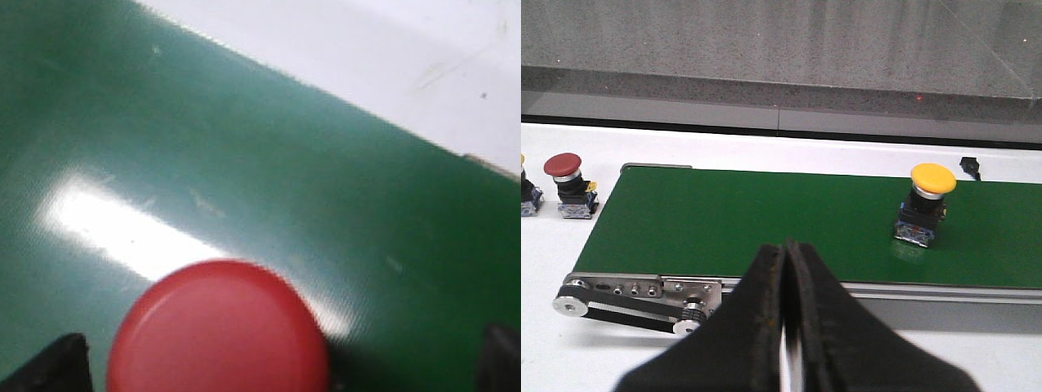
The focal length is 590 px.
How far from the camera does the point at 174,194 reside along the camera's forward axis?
18.9 cm

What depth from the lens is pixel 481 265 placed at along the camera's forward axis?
0.565 ft

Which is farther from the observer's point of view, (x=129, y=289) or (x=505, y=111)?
(x=505, y=111)

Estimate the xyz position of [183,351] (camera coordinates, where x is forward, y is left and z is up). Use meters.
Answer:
(0.104, 0.013, -0.027)

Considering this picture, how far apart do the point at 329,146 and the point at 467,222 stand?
0.158ft

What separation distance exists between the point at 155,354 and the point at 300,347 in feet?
0.08

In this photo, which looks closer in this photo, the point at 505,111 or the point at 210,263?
the point at 210,263

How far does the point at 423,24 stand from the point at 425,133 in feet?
0.17

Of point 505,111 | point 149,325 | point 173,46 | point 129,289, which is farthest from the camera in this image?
point 505,111

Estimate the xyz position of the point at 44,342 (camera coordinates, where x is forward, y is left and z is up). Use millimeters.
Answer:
(181, 65, -44)

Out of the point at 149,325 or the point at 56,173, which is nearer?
the point at 149,325

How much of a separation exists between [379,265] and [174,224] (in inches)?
2.54

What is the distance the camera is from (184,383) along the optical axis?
0.334 ft

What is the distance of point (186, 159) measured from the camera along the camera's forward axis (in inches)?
7.56

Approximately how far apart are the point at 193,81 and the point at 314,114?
42mm

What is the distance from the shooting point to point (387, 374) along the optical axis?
6.59 inches

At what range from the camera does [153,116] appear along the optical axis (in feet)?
0.65

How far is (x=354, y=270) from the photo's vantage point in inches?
6.94

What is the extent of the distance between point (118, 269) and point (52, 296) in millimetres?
22

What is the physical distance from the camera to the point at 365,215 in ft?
0.59

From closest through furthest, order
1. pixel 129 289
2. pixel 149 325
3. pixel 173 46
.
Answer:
1. pixel 149 325
2. pixel 129 289
3. pixel 173 46

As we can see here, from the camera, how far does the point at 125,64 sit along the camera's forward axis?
0.20 m

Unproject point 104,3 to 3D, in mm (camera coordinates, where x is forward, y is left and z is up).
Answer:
(212, 54, 66)
